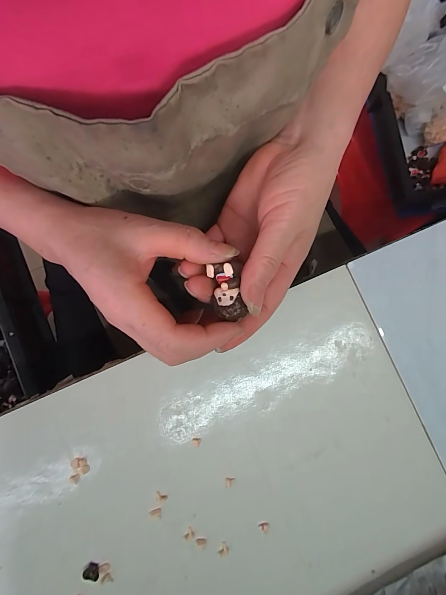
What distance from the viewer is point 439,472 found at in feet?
0.802

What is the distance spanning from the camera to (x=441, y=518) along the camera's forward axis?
0.240 metres

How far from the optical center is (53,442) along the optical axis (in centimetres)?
22.6

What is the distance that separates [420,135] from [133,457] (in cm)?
64.6

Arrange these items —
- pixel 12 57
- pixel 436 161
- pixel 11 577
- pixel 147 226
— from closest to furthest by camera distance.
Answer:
1. pixel 12 57
2. pixel 147 226
3. pixel 11 577
4. pixel 436 161

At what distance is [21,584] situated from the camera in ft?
0.707

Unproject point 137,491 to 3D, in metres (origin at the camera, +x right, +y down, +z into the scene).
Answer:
(-0.066, 0.149, 0.227)

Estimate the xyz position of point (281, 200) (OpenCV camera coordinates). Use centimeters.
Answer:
(3.6, -6.0, 18.1)

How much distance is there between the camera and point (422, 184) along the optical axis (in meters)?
0.497

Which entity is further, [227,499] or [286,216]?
[227,499]

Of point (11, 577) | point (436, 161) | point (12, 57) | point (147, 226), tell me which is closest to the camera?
point (12, 57)

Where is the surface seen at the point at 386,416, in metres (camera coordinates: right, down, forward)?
(0.137, 0.100, 0.248)

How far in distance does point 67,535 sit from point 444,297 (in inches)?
14.14

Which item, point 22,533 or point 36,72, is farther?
point 22,533

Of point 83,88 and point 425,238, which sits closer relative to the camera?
point 83,88

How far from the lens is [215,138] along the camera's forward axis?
0.590ft

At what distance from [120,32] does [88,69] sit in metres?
0.022

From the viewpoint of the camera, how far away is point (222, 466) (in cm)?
23.4

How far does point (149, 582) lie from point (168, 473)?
77 mm

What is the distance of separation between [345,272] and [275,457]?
165mm

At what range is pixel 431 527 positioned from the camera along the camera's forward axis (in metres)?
0.239

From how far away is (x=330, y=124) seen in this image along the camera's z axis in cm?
19.8
